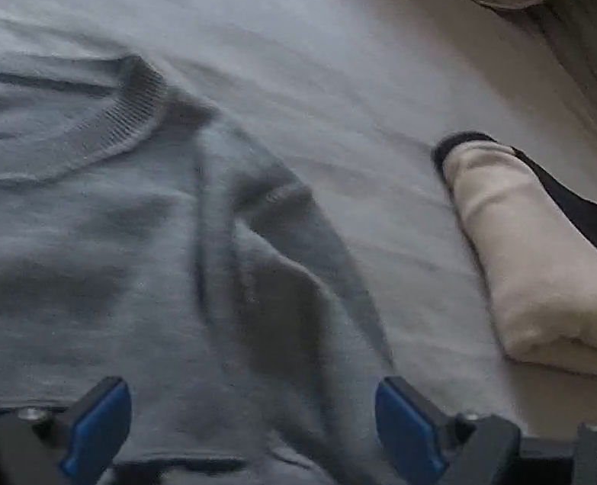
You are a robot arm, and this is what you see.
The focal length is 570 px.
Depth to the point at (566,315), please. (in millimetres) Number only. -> 284
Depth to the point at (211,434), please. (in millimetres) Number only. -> 188
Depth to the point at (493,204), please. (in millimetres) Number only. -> 335
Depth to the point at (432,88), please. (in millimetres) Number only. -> 469
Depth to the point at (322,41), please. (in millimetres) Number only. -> 428
